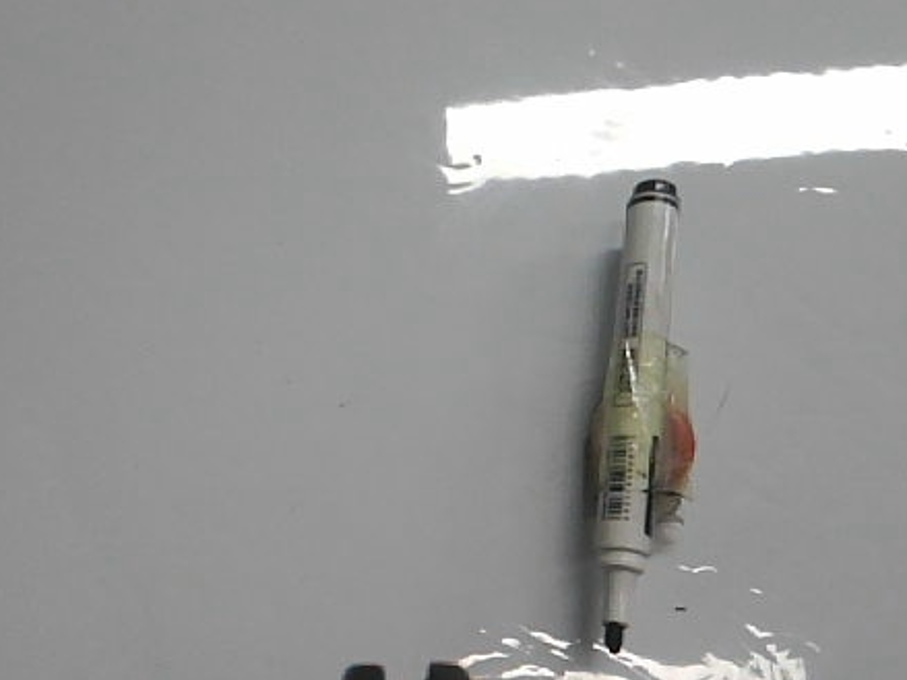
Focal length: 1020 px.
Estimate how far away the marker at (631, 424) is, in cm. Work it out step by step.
Actual span ≈ 13.5 cm
Endpoints: (607, 647), (659, 181)
Apparent span = √((659 - 607)² + (647 - 181)²) = 469 px
Depth = focal length × actual span / apparent span = 1020 × 13.5 / 469 = 29.4 cm
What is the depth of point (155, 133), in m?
0.330
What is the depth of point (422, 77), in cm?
33.9
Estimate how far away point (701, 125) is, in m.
0.336
